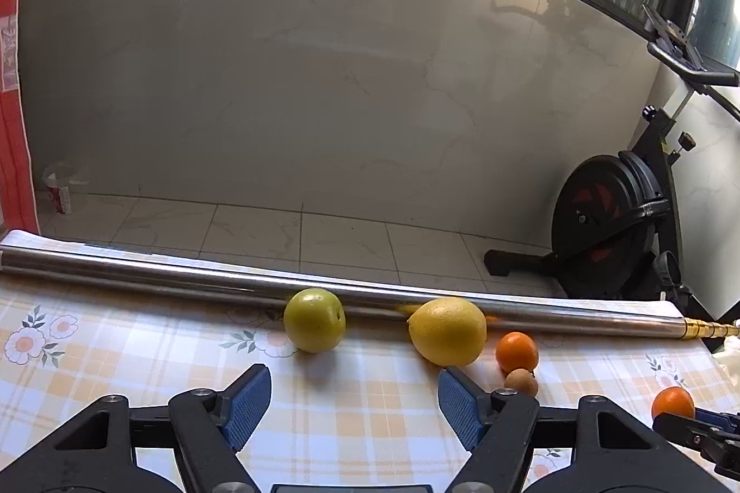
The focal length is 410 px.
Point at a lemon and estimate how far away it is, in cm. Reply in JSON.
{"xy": [446, 330], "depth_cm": 29.8}
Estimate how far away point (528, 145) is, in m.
1.289
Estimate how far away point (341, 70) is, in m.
1.103
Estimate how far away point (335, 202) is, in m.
1.392
